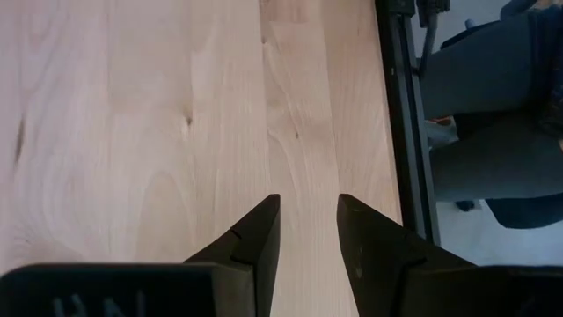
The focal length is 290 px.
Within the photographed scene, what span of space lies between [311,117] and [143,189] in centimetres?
11.5

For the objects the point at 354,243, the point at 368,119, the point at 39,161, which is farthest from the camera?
the point at 368,119

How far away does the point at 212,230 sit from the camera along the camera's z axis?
6.68 inches

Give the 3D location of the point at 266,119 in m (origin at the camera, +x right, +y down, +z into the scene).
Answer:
(-0.012, -0.027, 0.188)

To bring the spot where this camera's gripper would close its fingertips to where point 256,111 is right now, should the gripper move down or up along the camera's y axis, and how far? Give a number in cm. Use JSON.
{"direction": "up", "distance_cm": 5.2}

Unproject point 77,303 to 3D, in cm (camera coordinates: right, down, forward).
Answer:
(-2.7, 1.8, 3.6)

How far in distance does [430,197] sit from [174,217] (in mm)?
180

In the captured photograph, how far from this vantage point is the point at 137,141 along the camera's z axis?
6.52 inches

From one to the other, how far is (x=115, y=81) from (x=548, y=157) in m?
0.678

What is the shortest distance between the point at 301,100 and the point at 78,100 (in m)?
0.134

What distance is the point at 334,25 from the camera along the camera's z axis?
0.212 m

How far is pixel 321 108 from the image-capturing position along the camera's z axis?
200 mm

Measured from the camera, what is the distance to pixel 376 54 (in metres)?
0.219

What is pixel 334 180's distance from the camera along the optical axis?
0.640 ft

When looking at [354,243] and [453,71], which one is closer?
[354,243]

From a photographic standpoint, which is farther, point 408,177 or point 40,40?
point 408,177

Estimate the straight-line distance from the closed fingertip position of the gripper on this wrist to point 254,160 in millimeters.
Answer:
81

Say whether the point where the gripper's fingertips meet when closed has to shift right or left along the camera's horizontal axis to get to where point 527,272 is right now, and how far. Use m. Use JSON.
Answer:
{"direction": "right", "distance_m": 0.019}

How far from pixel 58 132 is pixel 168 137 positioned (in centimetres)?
5.7

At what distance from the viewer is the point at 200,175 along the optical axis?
0.172 meters

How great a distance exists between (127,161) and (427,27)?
221 mm

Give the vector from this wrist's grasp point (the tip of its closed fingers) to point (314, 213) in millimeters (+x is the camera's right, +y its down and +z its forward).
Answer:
(10, 15, 78)

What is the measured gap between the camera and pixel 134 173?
163 millimetres

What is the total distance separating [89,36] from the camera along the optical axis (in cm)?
16.6

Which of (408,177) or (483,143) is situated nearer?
(408,177)

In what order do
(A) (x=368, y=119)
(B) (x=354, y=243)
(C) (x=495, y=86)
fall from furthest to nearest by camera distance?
(C) (x=495, y=86), (A) (x=368, y=119), (B) (x=354, y=243)

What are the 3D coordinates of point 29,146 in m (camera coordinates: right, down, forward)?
(-0.137, -0.008, 0.152)
